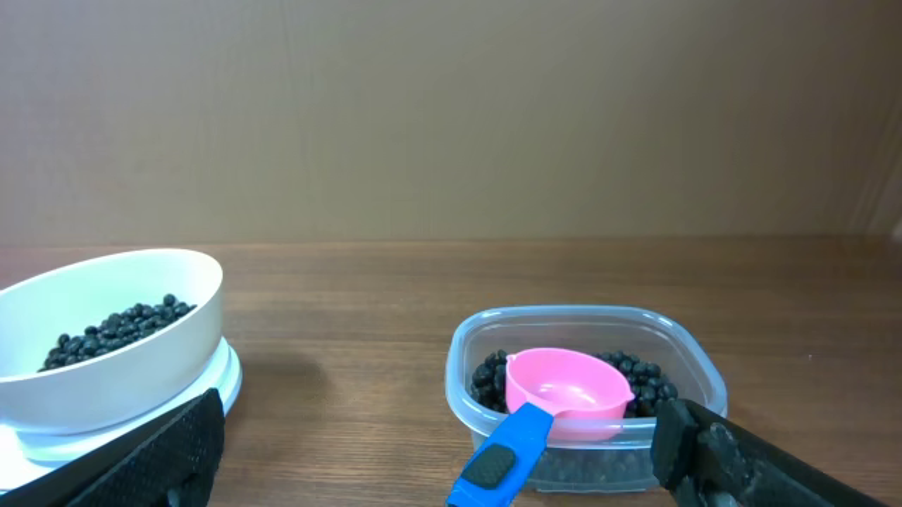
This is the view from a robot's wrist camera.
Given the gripper's current pointing direction, how far ahead of the fingertips is the scale seen at (35, 452)?
1) 27.1 cm
2) 13.1 cm
3) 6.3 cm

2) 13.1 cm

Would the gripper still be short of the pink scoop seen at (561, 380) after advancing 7 cm in the direction it points?
1) No
2) Yes

2) Yes

Are my fingertips within 20 cm of the bowl seen at (76, 399)?
1) Yes
2) No

2) No

How far do I shift left or right to line up with the pink scoop seen at (561, 380)?
1) 7.6 cm left
2) 7.6 cm right

2) 7.6 cm right

In the robot's wrist image, does the tool tip move up or down to aim at the scale seen at (35, 452)?
1) down
2) up

1) down

